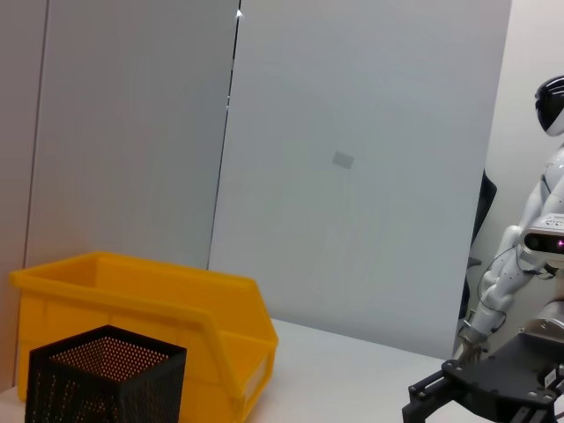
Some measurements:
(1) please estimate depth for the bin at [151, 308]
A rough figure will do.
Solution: 44 centimeters.
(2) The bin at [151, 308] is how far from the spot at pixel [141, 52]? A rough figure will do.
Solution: 33 centimeters.
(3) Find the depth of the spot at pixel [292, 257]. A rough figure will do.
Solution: 86 centimeters.
